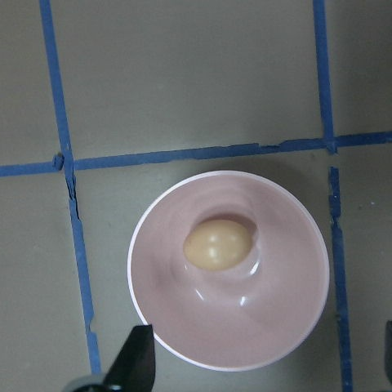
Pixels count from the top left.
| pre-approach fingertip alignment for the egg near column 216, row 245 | left by 3.0 cm, then up by 0.1 cm |
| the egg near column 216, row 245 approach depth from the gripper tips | 15.0 cm |
